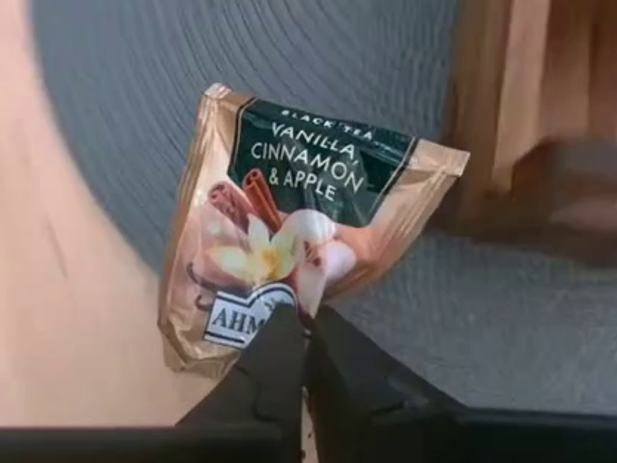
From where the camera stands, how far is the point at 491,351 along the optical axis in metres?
0.15

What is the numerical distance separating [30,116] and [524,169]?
0.506 feet

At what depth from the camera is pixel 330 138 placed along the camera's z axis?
0.372 feet

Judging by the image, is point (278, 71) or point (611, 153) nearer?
point (611, 153)

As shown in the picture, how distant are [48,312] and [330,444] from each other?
11.2 centimetres

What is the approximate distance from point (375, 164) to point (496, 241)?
0.06 m

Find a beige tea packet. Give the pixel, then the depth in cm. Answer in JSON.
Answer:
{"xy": [293, 219], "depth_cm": 11.1}

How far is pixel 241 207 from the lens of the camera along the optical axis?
0.11m

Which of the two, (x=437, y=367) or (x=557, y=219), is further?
(x=437, y=367)

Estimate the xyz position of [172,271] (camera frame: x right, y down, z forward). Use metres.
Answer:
(-0.034, 0.010, 0.115)

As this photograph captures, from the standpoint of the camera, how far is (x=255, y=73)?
0.17 meters

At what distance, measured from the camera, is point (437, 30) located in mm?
174

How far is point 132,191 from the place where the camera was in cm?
15.5

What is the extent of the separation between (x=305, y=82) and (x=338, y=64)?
13mm

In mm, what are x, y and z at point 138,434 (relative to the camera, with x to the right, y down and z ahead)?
(-12, 15, 33)

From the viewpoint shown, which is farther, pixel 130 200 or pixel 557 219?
pixel 130 200

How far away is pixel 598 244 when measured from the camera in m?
0.13

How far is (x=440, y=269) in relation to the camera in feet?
0.51
